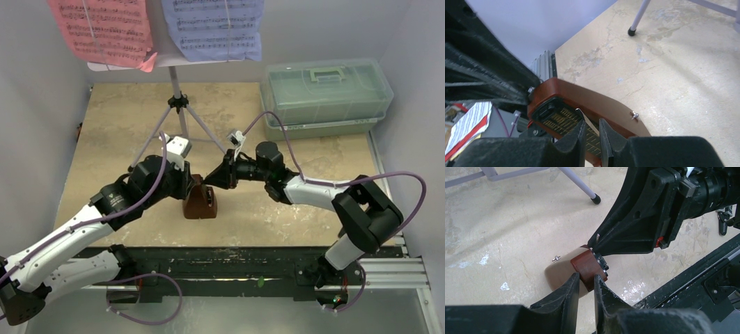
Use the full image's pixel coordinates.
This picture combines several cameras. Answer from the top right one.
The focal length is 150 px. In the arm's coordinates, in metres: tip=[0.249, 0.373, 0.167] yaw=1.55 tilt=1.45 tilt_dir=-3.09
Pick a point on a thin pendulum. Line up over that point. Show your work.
Thin pendulum: pixel (591, 124)
Where the gripper would land: (643, 156)
Gap right in the image ~ -0.009 m
Gap up in the image ~ 0.004 m
Image right, in the arm's axes = (cos(yaw), sin(yaw)) = (cos(1.55), sin(1.55)) = (0.021, 1.000)
Image up, in the arm's axes = (-sin(yaw), cos(yaw)) = (-1.000, 0.021)
Move = gap right * image right + gap up * image up = -0.009 * (0.021, 1.000) + 0.004 * (-1.000, 0.021) = (-0.004, -0.009) m
New position = tip + move = (0.249, 0.373) + (-0.004, -0.009) = (0.245, 0.364) m
Distance to move = sqrt((-0.004)**2 + (-0.009)**2) = 0.010 m
Already lined up (within 0.02 m)? 0.010 < 0.02, so yes
